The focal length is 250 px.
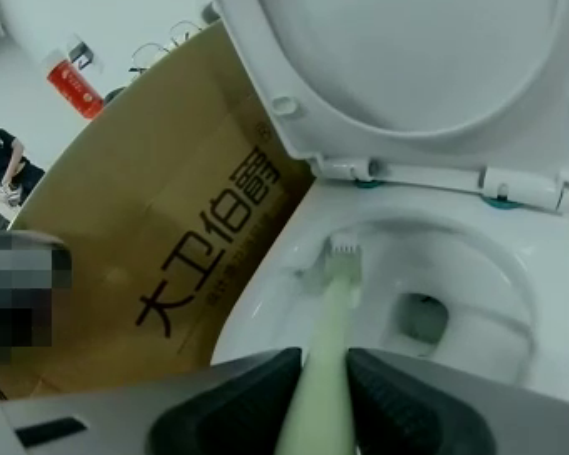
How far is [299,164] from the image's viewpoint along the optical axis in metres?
0.485

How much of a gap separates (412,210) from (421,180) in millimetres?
36

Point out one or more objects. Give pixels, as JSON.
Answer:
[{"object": "brush", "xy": [327, 317]}]

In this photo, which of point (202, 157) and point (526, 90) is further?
point (202, 157)

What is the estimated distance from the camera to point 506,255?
180 millimetres

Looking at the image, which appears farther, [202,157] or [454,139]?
[202,157]

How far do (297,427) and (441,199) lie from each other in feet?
0.849

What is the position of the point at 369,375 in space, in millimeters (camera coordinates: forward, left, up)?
(83, -30, -57)

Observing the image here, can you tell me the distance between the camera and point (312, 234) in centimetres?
33.7

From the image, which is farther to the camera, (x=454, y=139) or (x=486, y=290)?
(x=486, y=290)

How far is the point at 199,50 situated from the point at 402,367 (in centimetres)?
41.5

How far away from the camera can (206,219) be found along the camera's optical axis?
0.390 m

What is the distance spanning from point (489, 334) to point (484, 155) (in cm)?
21.4

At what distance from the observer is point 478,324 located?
25.3 centimetres

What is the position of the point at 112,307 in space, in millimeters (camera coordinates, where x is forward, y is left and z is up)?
(319, 242, -110)

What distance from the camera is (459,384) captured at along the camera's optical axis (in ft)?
0.194

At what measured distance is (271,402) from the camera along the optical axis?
86 mm

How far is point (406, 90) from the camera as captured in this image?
0.189 m
